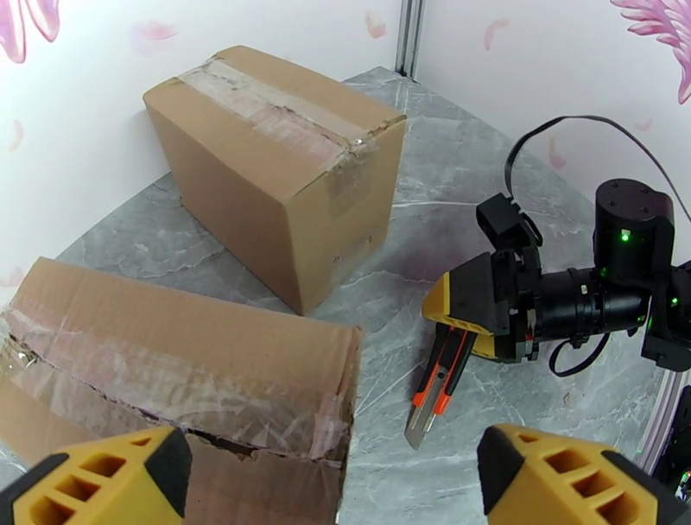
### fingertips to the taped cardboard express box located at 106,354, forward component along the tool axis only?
Approx. 6.3 centimeters.

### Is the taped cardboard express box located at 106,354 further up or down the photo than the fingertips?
In the photo, the taped cardboard express box located at 106,354 appears further up.

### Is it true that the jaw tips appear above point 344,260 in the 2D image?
No.

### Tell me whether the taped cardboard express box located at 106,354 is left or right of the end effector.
Going by the photo, left.

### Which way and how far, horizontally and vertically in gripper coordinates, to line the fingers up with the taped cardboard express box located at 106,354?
You'd move 12.3 centimeters to the left and 2.7 centimeters down.

